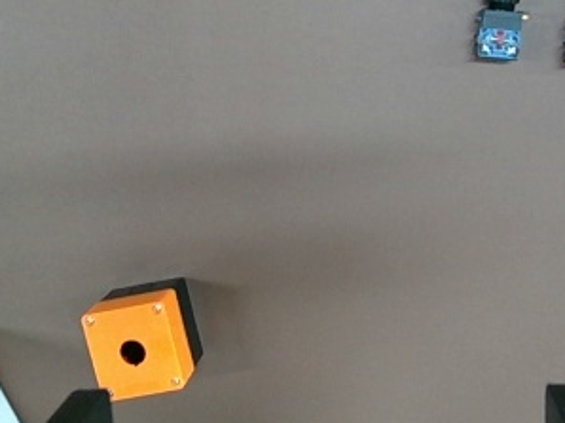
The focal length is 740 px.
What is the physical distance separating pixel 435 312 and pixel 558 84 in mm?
228

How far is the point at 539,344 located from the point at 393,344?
13.1 cm

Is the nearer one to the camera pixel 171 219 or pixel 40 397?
pixel 171 219

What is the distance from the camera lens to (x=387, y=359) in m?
0.676

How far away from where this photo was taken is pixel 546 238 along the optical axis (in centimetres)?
62.5

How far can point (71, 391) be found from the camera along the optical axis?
0.731m

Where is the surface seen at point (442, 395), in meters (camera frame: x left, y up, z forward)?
(-0.147, -0.167, 0.676)

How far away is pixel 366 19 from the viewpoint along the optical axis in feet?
1.985

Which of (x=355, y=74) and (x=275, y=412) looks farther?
(x=275, y=412)

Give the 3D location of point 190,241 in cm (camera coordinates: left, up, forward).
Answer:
(8.0, -2.6, 67.8)

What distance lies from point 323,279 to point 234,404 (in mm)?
148

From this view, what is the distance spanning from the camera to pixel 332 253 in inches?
25.98

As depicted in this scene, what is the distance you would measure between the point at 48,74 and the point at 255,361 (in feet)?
1.033

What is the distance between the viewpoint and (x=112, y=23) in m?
0.642

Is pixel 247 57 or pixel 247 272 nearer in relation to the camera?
pixel 247 57

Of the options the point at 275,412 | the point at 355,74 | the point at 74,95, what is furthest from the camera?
the point at 275,412

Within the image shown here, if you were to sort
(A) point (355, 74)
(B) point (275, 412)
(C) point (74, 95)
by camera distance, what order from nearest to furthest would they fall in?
(A) point (355, 74), (C) point (74, 95), (B) point (275, 412)

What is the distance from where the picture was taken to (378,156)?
2.074 feet

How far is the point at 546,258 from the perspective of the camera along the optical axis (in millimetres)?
630

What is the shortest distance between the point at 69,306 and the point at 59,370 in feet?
0.210

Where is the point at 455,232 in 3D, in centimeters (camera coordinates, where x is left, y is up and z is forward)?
(-15.2, -1.8, 63.7)

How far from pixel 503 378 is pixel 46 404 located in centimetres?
42.5

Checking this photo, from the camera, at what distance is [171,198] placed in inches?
26.44
